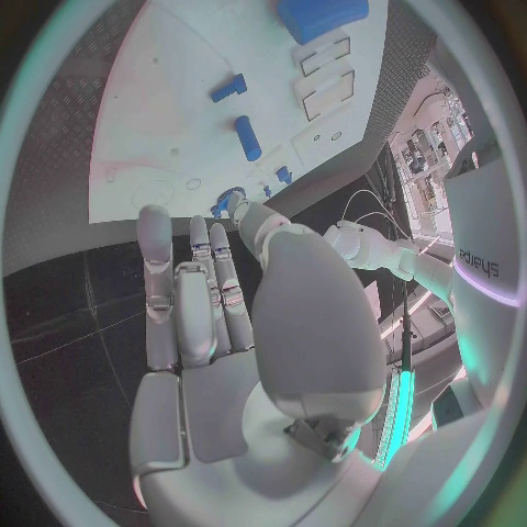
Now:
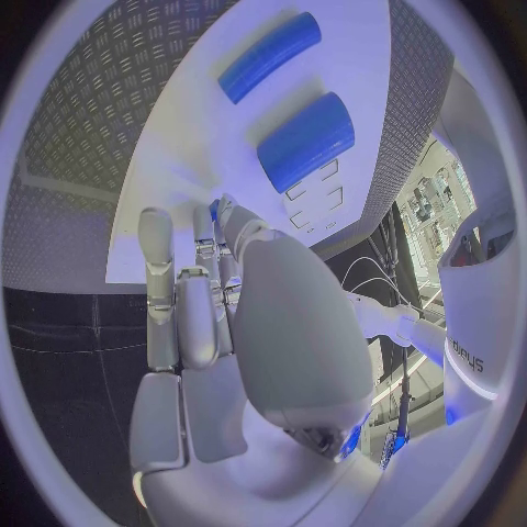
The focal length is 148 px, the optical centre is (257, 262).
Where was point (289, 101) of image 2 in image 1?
out of view
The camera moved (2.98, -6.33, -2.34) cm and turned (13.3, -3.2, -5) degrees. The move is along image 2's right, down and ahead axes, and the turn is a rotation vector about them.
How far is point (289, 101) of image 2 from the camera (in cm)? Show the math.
Match in image 1: out of view, so can't triangulate
Depth by eye ≈ 7.3 cm
